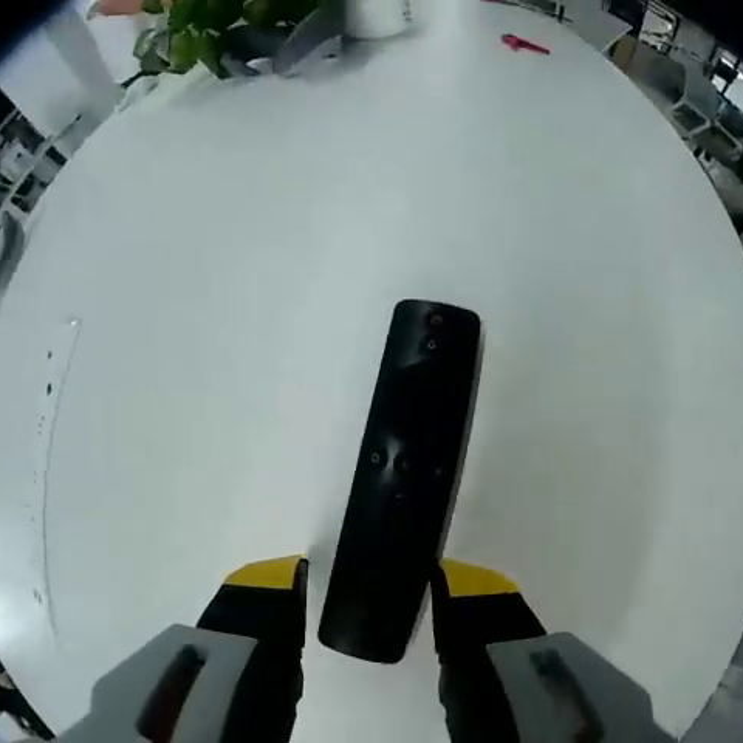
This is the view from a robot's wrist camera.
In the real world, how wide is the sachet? not in frame
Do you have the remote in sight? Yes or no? yes
